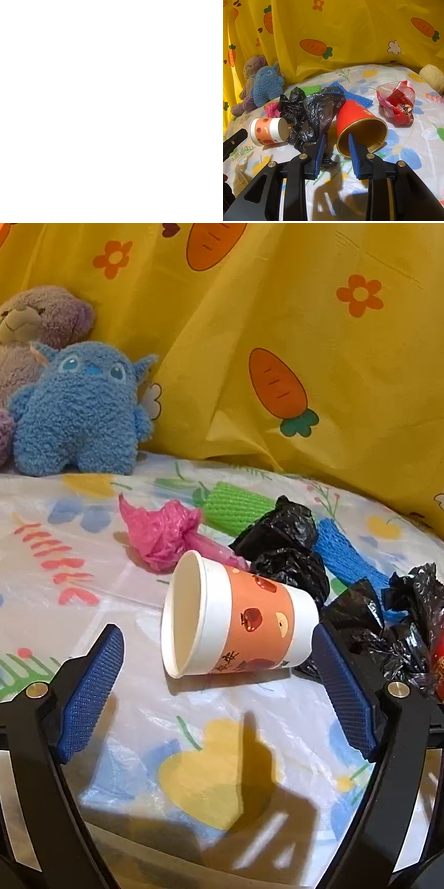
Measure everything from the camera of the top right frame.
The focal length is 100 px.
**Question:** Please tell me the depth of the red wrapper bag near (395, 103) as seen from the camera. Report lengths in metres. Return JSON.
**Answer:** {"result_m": 0.161}

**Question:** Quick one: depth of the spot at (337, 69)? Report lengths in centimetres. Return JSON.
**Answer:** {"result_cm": 46.9}

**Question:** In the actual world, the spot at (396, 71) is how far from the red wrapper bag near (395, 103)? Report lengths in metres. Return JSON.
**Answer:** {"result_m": 0.240}

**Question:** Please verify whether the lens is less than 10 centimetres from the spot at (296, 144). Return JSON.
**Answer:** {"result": false}

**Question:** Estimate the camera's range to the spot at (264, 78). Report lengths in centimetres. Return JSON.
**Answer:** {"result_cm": 40.3}

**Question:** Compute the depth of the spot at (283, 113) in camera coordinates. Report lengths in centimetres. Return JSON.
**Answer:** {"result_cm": 24.3}

